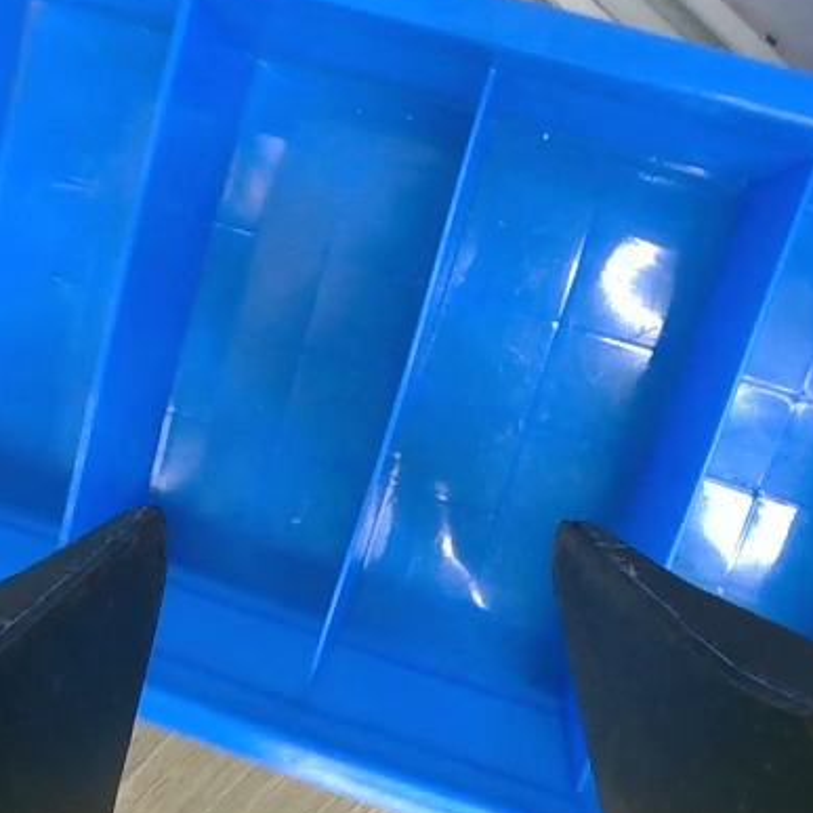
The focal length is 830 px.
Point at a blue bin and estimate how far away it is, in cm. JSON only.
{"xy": [360, 265], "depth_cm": 27.6}
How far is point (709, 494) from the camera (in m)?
0.269
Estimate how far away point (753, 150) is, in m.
0.210
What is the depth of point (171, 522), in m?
0.299
